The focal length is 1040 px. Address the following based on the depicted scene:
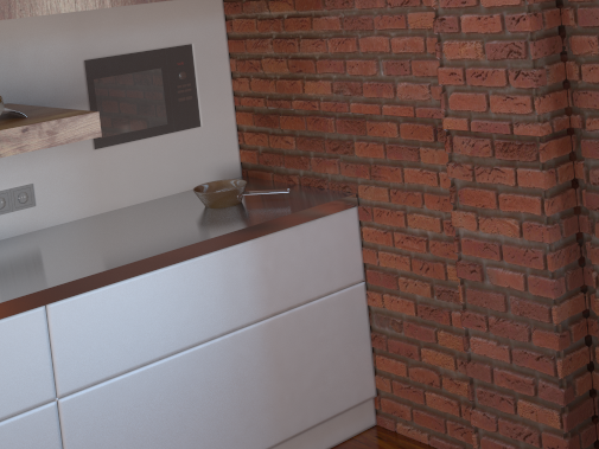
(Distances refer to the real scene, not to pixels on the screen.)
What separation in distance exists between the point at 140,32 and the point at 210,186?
646mm

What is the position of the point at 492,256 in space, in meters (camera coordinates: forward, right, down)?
(3.16, 0.58, 0.10)

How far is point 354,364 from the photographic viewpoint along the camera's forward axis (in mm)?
3909

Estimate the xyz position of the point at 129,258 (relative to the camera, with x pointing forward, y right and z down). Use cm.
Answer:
(334, -51, 9)

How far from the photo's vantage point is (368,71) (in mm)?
3605

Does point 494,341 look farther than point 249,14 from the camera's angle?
No

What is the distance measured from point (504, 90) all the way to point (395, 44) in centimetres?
60

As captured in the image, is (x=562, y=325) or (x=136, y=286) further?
(x=136, y=286)

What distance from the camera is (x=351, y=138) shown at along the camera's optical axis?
378 centimetres

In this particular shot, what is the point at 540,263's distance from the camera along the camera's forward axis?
302 centimetres

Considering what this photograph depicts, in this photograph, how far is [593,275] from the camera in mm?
3045

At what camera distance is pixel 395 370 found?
388 centimetres

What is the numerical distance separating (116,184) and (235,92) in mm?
619

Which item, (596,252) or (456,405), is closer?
(596,252)

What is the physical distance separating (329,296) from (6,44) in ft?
4.67

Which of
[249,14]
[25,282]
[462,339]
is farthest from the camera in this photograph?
[249,14]

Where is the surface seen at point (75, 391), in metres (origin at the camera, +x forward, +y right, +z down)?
(3.25, -0.63, 0.46)

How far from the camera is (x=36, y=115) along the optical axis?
330 centimetres

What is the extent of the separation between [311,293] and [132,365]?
2.26 feet

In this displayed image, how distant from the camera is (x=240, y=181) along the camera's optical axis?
395cm

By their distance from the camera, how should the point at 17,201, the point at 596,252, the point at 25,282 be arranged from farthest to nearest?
the point at 17,201
the point at 25,282
the point at 596,252

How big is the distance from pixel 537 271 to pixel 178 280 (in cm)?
112

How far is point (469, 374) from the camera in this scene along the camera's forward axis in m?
3.37
